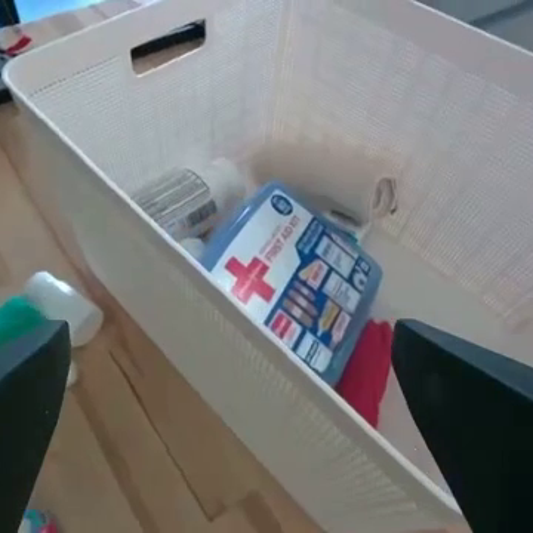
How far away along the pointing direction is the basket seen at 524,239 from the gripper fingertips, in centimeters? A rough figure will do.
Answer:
Still 27 cm.
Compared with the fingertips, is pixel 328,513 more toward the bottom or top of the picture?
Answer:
Pixel 328,513 is closer to the bottom edge than the fingertips.
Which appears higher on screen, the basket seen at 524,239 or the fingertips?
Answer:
In the 2D image, the basket seen at 524,239 appears higher than the fingertips.
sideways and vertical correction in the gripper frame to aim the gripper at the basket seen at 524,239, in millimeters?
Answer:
Move the gripper 252 mm right and 59 mm down.
